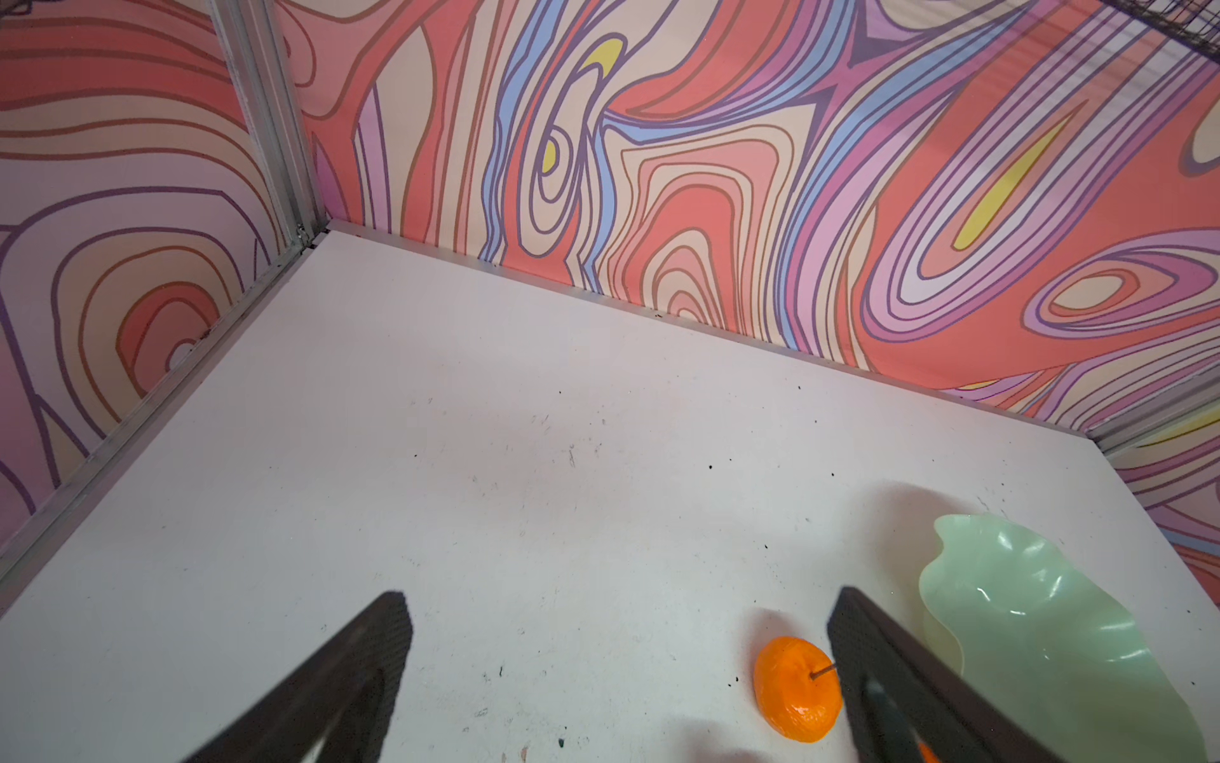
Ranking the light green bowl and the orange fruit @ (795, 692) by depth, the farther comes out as the light green bowl.
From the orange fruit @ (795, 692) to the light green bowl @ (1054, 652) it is 30.1 centimeters.
